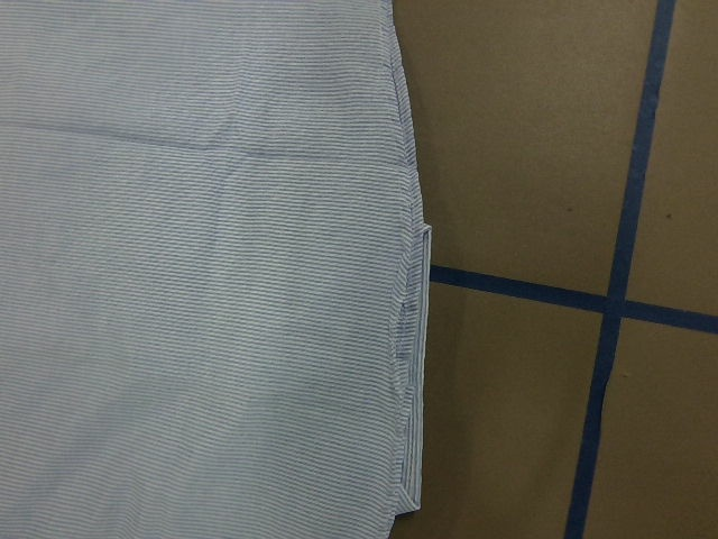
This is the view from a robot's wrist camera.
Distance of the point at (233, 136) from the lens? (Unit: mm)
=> About 332 millimeters
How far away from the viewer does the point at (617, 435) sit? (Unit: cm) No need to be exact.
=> About 29 centimeters
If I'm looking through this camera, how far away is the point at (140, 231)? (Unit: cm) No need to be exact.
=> About 33 centimeters
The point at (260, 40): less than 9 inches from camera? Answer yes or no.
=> No
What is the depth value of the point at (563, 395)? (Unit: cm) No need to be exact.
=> About 30 centimeters
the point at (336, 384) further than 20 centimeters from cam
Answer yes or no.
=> Yes
